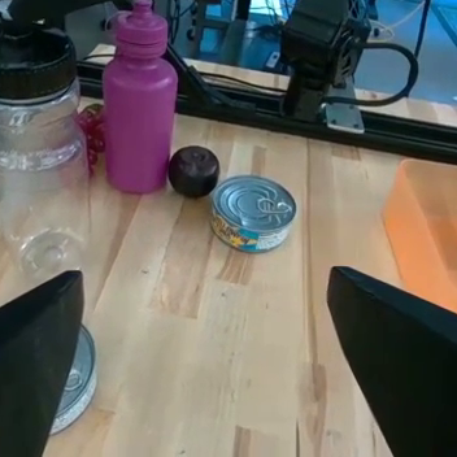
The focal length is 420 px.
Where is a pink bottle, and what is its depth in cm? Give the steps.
Pixel: (139, 75)
Edges: (104, 95), (175, 95)
Span in the image = 175 − 104 = 71 px
Physical span ≈ 6.8 cm
Depth = focal length × physical span ÷ span in the image = 420 × 6.8 ÷ 71 = 40.2 cm
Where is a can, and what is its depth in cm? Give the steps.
Pixel: (253, 204)
Edges: (212, 214), (295, 214)
Span in the image = 295 − 212 = 83 px
Physical span ≈ 8.2 cm
Depth = focal length × physical span ÷ span in the image = 420 × 8.2 ÷ 83 = 41.5 cm
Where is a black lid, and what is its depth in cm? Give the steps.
Pixel: (20, 56)
Edges: (19, 25), (19, 99)
Span in the image = 99 − 25 = 74 px
Physical span ≈ 4.4 cm
Depth = focal length × physical span ÷ span in the image = 420 × 4.4 ÷ 74 = 25.0 cm
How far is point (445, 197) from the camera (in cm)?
47.1
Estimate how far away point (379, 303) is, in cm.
8.4
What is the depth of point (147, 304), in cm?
37.1
